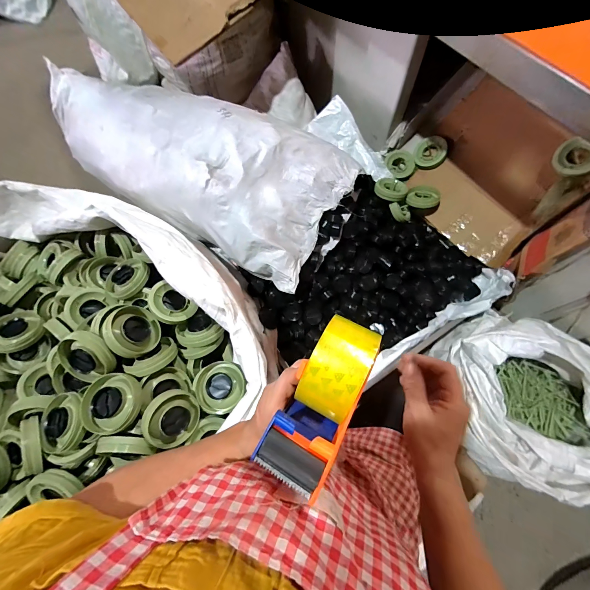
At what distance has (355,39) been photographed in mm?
1070

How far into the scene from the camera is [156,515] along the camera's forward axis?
0.705 ft

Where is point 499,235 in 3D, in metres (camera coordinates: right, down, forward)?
(0.783, -0.228, 1.086)

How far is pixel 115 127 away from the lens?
95.4 centimetres

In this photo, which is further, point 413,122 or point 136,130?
point 413,122

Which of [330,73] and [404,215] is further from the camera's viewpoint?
[330,73]

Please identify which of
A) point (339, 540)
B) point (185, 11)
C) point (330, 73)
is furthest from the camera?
point (330, 73)

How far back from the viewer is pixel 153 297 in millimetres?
797

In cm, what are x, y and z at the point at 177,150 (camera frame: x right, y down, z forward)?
(-38.6, -47.6, 93.3)

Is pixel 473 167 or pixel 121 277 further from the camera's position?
pixel 473 167

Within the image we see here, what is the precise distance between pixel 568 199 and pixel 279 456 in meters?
1.26

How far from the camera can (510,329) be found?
0.87 m

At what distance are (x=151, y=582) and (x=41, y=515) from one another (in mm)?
152

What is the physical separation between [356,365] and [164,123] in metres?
1.03

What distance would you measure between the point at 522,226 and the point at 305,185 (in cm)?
80.9

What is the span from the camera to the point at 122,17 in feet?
4.67

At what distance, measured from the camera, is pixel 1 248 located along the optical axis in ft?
3.80

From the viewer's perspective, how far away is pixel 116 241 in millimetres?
965

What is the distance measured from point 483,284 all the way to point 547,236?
26.9 centimetres

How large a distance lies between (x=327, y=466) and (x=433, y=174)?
1292mm

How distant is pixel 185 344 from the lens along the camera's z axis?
0.79 m

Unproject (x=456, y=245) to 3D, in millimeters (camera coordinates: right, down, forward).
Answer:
(671, -205, 1178)

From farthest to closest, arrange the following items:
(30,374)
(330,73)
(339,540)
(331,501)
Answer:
1. (330,73)
2. (30,374)
3. (331,501)
4. (339,540)
